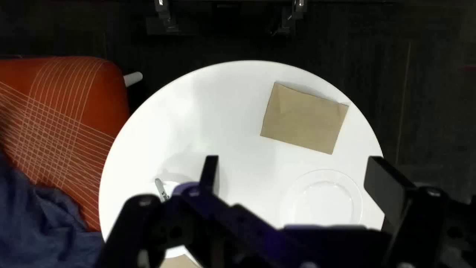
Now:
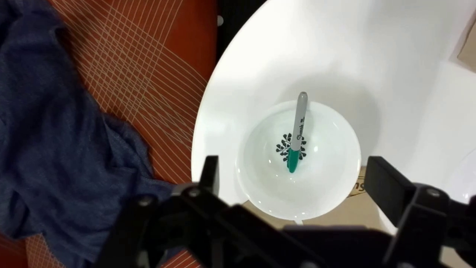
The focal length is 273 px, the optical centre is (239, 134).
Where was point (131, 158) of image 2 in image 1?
[64, 218]
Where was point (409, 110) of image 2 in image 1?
[243, 167]
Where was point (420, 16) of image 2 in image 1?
[235, 111]
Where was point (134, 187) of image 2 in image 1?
[71, 243]
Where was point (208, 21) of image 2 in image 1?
[118, 92]
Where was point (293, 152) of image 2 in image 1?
hidden
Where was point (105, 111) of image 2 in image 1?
[35, 182]
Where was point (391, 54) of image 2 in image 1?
[223, 135]
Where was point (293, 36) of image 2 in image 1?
[157, 132]
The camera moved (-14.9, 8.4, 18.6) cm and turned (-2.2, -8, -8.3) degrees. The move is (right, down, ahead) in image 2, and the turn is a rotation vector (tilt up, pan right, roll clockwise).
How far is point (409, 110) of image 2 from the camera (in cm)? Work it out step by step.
In image 1: (243, 167)
Lens distortion: small
Corrected for the turn = (243, 167) rotated by (2.2, 8, 8.3) degrees = (277, 160)
Parallax in x = 277 - 409 = -132 px
Pixels from centre = 277 - 239 = 38 px
Depth = (focal length * move right - pixels from centre * move ahead) / parallax = (273 * (-14.9) - 38 * 18.6) / (-132) = (-4067.7 - 706.8) / (-132) = -4774.5 / (-132) = 36.2 cm
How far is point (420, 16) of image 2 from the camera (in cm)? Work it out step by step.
In image 1: (235, 111)
Lens distortion: small
Corrected for the turn = (235, 111) rotated by (2.2, 8, 8.3) degrees = (277, 103)
Parallax in x = 277 - 420 = -143 px
Pixels from centre = 277 - 239 = 38 px
Depth = (focal length * move right - pixels from centre * move ahead) / parallax = (273 * (-14.9) - 38 * 18.6) / (-143) = (-4067.7 - 706.8) / (-143) = -4774.5 / (-143) = 33.4 cm
